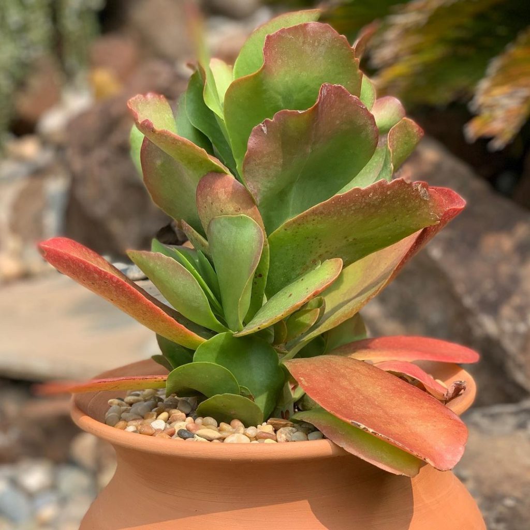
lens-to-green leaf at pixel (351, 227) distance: 0.74 m.
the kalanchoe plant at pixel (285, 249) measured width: 0.28 m.
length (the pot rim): 0.25 m.
